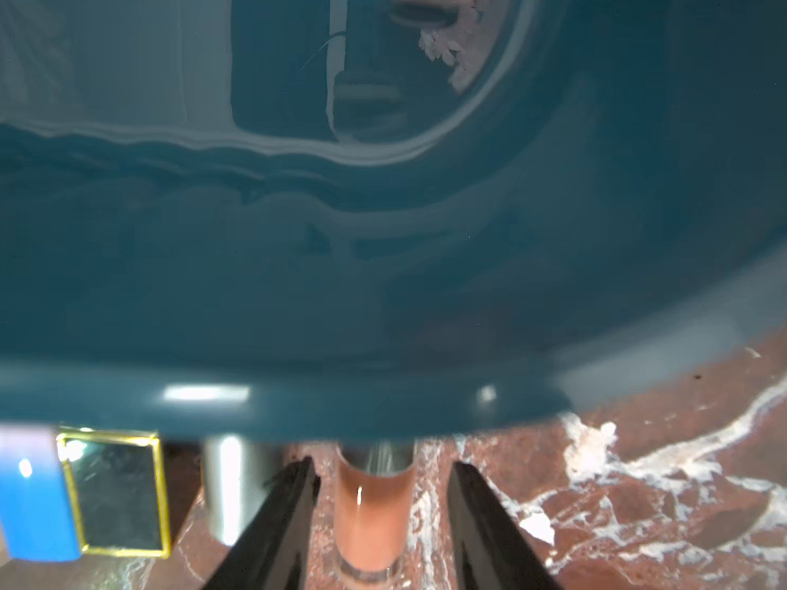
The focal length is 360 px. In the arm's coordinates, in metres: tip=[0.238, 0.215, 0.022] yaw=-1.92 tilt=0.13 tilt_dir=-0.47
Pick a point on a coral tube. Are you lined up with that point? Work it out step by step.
Coral tube: at (372, 504)
Where the gripper would land: (382, 476)
Offset right in the picture ≈ -0.002 m
Offset up in the picture ≈ -0.005 m
Picture right, in the arm's axes = (cos(yaw), sin(yaw)) = (cos(-1.92), sin(-1.92)) = (-0.342, -0.940)
Picture up, in the arm's axes = (-sin(yaw), cos(yaw)) = (0.940, -0.342)
Move = offset right × picture right + offset up × picture up = -0.002 × (-0.342, -0.940) + (-0.005) × (0.940, -0.342) = (-0.004, 0.004) m
New position = tip + move = (0.238, 0.215) + (-0.004, 0.004) = (0.234, 0.219) m
Distance to move = √((-0.004)² + 0.004²) = 0.006 m
Lined up (within 0.02 m)? 0.006 < 0.02, so yes
